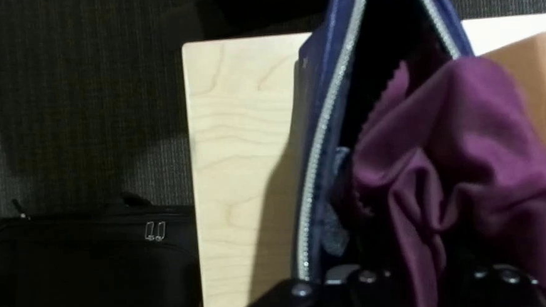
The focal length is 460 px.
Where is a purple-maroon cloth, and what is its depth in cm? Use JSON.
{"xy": [453, 161], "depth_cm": 12.2}
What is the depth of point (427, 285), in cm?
13.2
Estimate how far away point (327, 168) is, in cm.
13.4
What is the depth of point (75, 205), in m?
1.023
